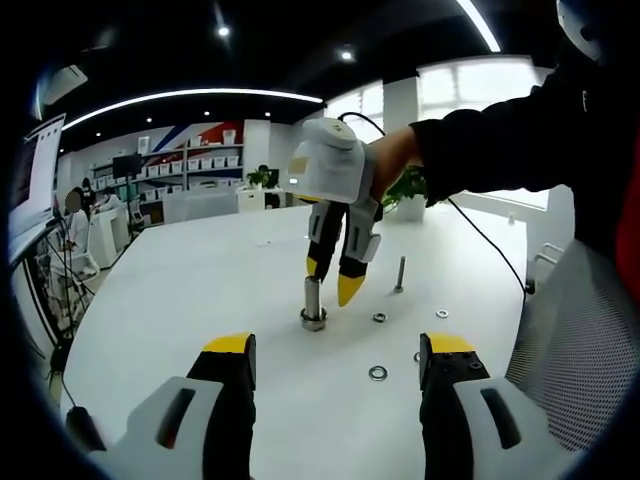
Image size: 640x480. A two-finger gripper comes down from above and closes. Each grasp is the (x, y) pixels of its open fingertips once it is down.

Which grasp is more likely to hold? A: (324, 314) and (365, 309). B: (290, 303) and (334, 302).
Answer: B

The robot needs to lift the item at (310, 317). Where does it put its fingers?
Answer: [[293, 303], [331, 301]]

